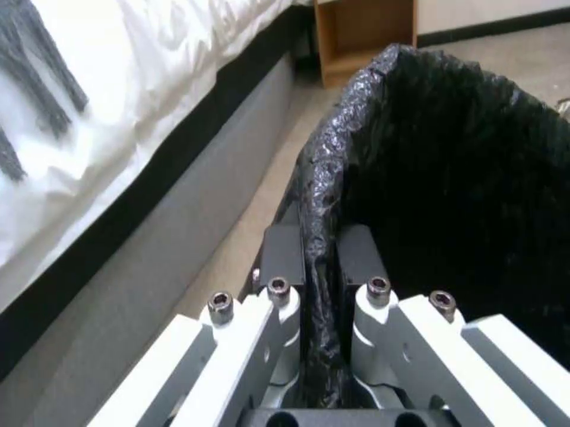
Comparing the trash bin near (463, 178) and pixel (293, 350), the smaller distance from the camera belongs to pixel (293, 350).
